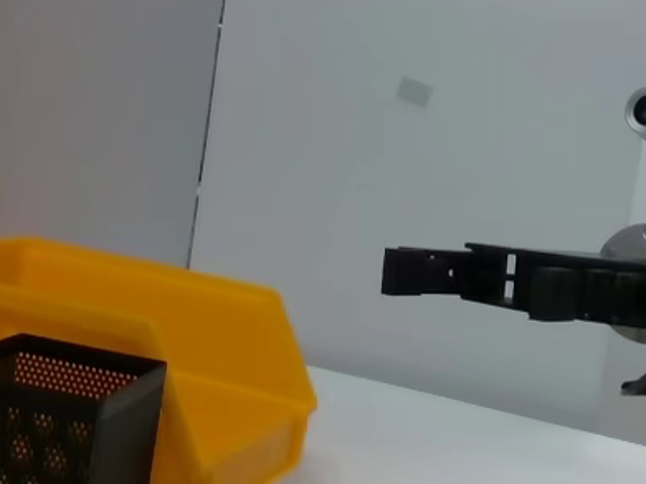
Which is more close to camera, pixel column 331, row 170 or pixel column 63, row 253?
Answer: Pixel column 63, row 253, I think.
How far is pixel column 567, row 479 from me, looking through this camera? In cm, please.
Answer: I'd estimate 72.2cm.
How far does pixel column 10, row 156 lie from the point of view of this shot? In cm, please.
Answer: That's 71.2cm.
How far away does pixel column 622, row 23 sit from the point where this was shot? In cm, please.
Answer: The depth is 85.7cm.
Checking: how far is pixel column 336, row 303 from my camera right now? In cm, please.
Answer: Close to 95.5cm.
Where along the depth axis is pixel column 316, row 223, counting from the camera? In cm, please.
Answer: Its depth is about 95.4cm.
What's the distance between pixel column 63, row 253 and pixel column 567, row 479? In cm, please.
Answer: The distance is about 38.2cm.
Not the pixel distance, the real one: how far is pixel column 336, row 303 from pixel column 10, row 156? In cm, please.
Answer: It comes to 35.6cm.
